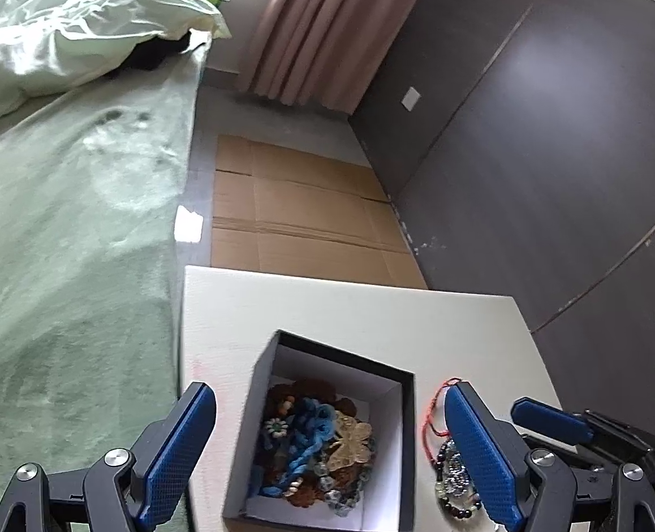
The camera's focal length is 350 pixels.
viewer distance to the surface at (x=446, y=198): 108.7 centimetres.
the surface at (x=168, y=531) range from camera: 14.8 centimetres.
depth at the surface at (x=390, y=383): 23.5 centimetres.
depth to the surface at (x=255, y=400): 19.1 centimetres.
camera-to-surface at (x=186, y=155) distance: 42.2 centimetres.
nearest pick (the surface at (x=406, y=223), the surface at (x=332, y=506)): The surface at (x=332, y=506).
